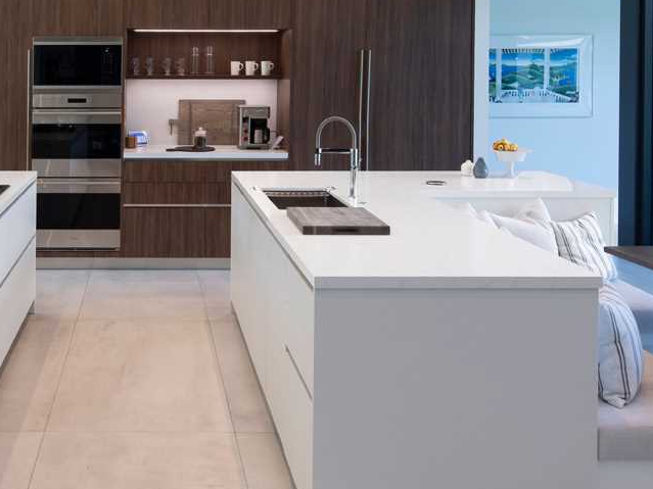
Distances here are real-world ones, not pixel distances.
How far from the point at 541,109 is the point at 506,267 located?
748 centimetres

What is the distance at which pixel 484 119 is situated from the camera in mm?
8037

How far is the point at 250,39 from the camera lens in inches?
322

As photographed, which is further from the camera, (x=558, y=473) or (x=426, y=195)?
(x=426, y=195)

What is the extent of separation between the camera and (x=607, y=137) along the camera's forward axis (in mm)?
10568

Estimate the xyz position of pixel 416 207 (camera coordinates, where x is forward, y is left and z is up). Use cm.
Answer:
(479, -39, 17)

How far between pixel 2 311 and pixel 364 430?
230cm

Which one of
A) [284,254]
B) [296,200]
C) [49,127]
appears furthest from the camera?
[49,127]

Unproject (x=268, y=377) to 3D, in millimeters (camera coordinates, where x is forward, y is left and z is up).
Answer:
(4400, 240, -530)

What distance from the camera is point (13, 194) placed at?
5.10 meters

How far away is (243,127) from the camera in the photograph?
8167 millimetres

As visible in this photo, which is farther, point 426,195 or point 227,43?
point 227,43

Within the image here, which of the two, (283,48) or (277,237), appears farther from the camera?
(283,48)

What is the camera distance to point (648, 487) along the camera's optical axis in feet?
10.4

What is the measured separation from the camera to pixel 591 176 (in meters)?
10.7

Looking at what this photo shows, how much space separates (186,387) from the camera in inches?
190

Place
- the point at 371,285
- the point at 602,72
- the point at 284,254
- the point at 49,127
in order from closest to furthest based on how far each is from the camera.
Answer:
1. the point at 371,285
2. the point at 284,254
3. the point at 49,127
4. the point at 602,72

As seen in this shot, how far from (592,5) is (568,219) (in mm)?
5495

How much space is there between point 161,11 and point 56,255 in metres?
1.96

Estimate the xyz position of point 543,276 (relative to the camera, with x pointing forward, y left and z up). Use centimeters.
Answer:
(306, -60, -8)

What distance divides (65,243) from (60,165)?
22.9 inches

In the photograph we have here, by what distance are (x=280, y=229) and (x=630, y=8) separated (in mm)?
5087

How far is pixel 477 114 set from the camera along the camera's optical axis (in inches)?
315
